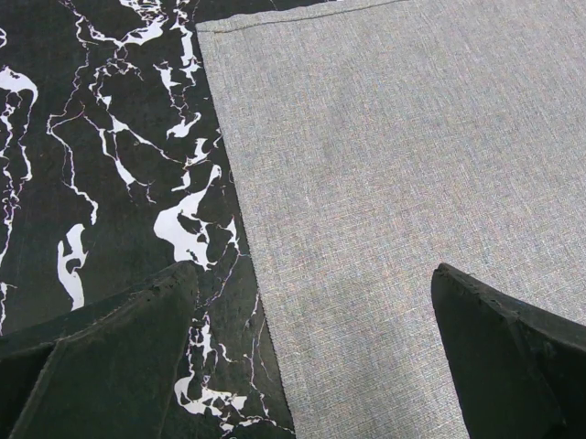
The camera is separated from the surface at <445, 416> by 17cm.
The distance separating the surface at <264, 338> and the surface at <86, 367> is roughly 11cm.
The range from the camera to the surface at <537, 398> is 7cm.
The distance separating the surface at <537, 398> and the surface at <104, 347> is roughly 9cm.
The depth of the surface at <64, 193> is 21cm.
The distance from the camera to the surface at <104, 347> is 9cm.
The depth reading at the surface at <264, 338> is 18cm.
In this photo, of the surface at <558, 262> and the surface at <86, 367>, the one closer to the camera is the surface at <86, 367>.
